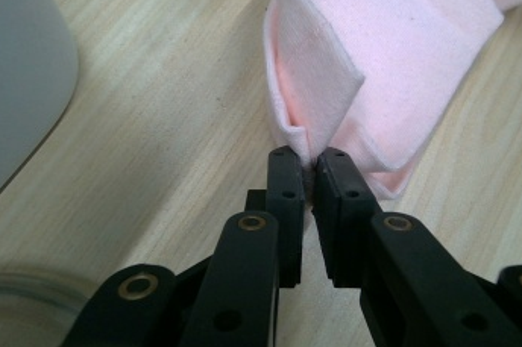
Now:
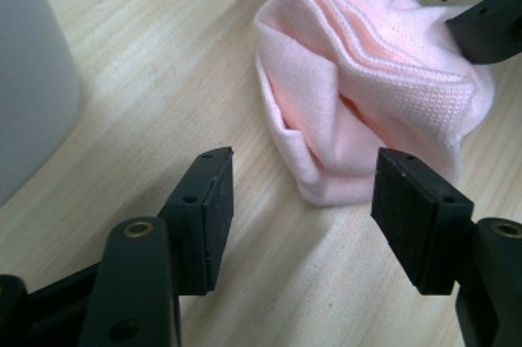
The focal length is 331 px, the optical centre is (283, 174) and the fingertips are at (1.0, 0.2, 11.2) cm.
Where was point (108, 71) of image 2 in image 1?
[106, 40]
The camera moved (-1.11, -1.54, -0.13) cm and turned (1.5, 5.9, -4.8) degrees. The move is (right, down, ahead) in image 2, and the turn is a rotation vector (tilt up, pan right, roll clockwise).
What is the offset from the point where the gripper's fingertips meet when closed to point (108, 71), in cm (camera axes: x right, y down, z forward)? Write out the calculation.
Same point in image 1: (106, 40)
Lens distortion: small
Corrected for the turn = (106, 40) rotated by (-1.5, -5.9, 4.8) degrees = (74, 26)
Disparity in y = 26 − 71 = -45 px
Pixels from centre = 26 − 174 = -148 px
Depth = (focal length × move down − pixels from centre × move ahead) / disparity = (331 × (-1.54) − (-148) × (-0.13)) / (-45) = (-509.74 − 19.24) / (-45) = -528.98 / (-45) = 11.8 cm
Right of the camera = (x − centre x) × depth / focal length = (108 − 283) × 11.8 / 331 = -6.2 cm
Down from the camera = (y − centre y) × depth / focal length = (71 − 174) × 11.8 / 331 = -3.7 cm
From the fingertips = (right, down, depth) − fingertips = (-6.2, -3.7, 11.8) − (1.0, 0.2, 11.2) = (-7.2, -3.9, 0.6) cm
Between the fingers? no
